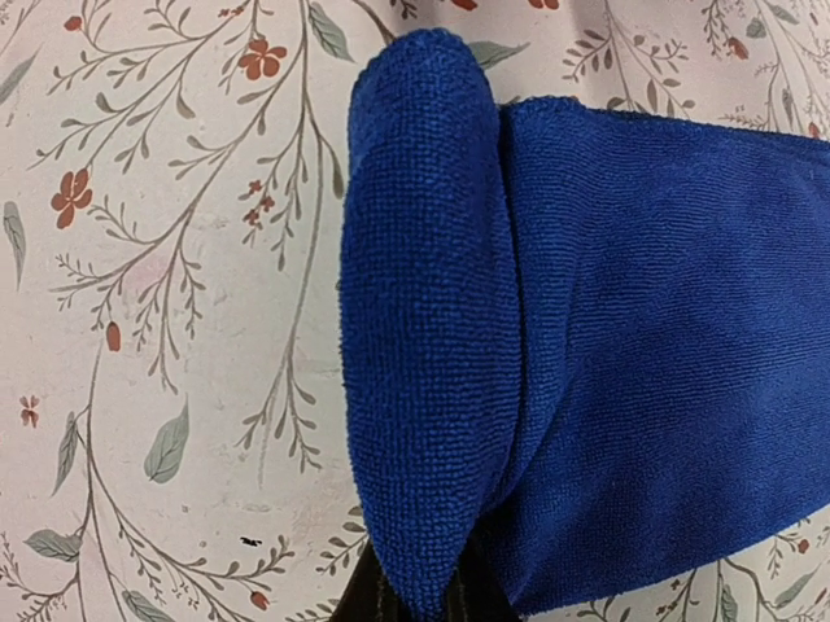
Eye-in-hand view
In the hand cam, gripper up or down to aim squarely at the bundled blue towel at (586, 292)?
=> Direction: up.
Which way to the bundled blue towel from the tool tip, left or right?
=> Right.
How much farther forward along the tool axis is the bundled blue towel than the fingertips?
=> About 3.3 cm.
